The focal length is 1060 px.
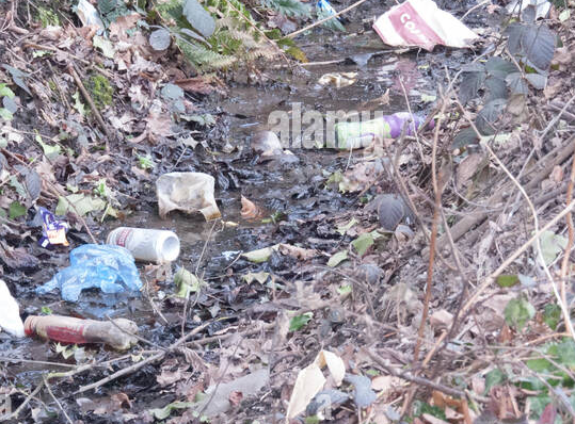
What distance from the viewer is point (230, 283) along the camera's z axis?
3.79 metres

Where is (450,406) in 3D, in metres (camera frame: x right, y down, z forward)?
(0.36, 0.43, 2.33)

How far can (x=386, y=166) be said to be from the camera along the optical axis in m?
3.60

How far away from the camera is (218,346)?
3441mm

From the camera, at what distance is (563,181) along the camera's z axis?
3.01 metres

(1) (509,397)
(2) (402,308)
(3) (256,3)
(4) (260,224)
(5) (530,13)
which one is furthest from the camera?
(3) (256,3)

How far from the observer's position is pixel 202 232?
417 centimetres

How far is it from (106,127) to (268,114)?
78 cm

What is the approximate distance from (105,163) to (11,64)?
0.58m

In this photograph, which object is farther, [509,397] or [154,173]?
[154,173]

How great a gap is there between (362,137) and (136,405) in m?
1.80

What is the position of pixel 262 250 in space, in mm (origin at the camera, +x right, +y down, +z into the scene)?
(-91, 145, 3969)

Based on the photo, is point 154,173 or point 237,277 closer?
point 237,277

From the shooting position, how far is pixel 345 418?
255 centimetres

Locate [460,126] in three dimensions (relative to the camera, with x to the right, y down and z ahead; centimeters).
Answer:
(58, -29, 351)

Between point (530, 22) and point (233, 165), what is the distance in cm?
166

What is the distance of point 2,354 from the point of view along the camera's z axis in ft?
11.6

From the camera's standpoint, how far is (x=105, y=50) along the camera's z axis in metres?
4.91

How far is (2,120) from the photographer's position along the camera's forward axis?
4321mm

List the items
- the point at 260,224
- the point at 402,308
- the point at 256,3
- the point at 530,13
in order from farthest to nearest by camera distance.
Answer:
the point at 256,3 → the point at 260,224 → the point at 530,13 → the point at 402,308

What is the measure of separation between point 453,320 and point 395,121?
2086 mm

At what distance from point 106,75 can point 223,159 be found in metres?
0.70

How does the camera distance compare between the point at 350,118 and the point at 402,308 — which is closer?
the point at 402,308
